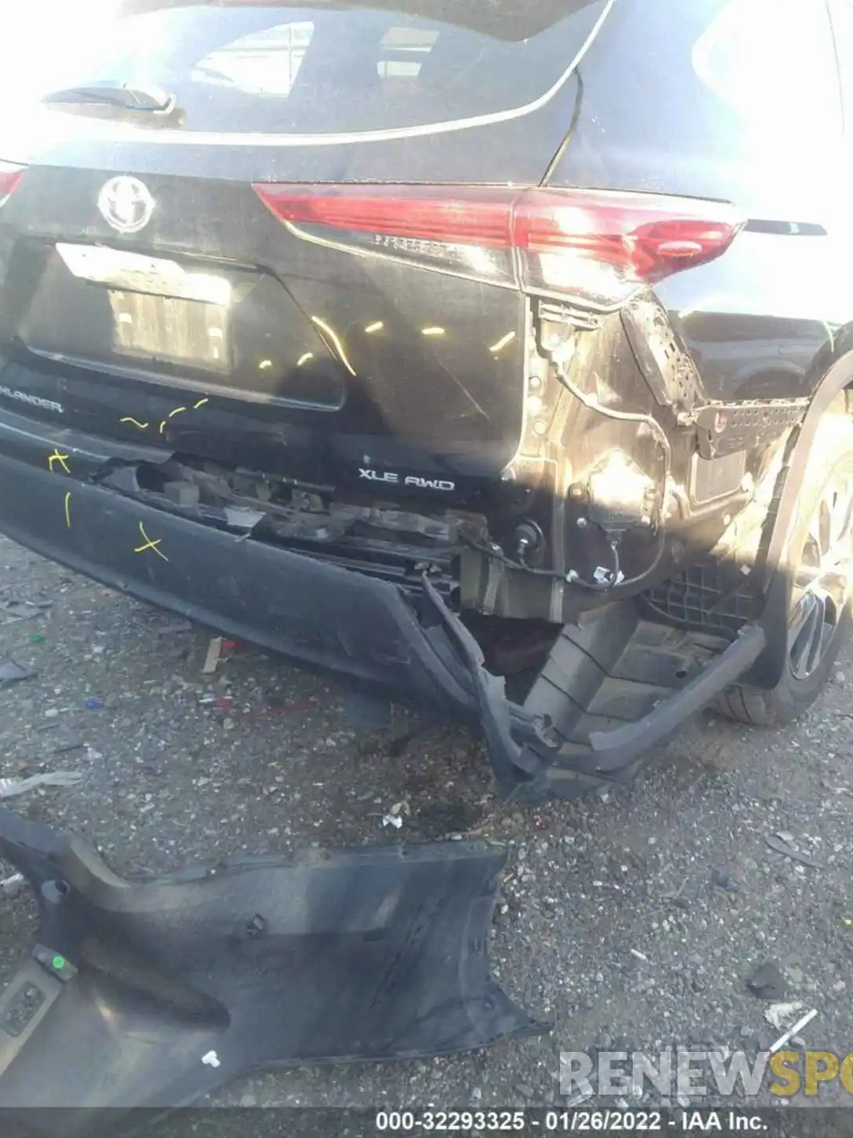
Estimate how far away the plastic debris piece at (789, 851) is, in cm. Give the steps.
Endpoints: (766, 836), (819, 869)
True size: about 16.7 cm
Size in pixels = sqrt((819 - 766)^2 + (869 - 836)^2) = 62 px
Focal length: about 1160 px
Distance = focal length * true size / size in pixels = 1160 * 16.7 / 62 = 312.5 cm
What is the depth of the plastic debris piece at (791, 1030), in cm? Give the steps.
Endpoints: (814, 1007), (772, 1053)
True size: about 13.8 cm
Size in pixels = sqrt((814 - 772)^2 + (1053 - 1007)^2) = 62 px
Distance = focal length * true size / size in pixels = 1160 * 13.8 / 62 = 258.2 cm
